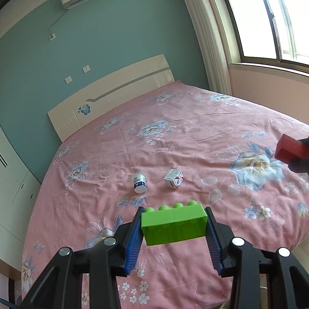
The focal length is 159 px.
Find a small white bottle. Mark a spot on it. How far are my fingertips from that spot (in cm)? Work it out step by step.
Where the fingertips would meet: at (175, 213), depth ≈ 13.1 cm
Small white bottle: at (140, 182), depth ≈ 59.5 cm
Forward = object depth − fingertip depth = 59.5 − 13.1 = 46.4 cm
Right of the fingertips ≈ -13.6 cm
Down from the fingertips ≈ 0.5 cm
Straight-line distance = √(forward² + right² + down²) = √(46.4² + (-13.6)² + 0.5²) = 48.4 cm
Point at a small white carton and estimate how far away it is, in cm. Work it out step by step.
Location: (174, 178)
Edges: (168, 186), (180, 170)
Size in pixels = √((180 − 168)² + (186 − 170)²) = 20 px
Real size ≈ 7.2 cm
Depth = focal length × real size / size in pixels = 159 × 7.2 / 20 = 57.2 cm
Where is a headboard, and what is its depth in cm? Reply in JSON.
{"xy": [111, 96], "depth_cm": 180.2}
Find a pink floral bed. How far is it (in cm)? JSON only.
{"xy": [200, 134], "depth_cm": 81.0}
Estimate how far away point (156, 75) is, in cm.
187.9
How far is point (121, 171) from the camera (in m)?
0.777
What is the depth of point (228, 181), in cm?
52.9
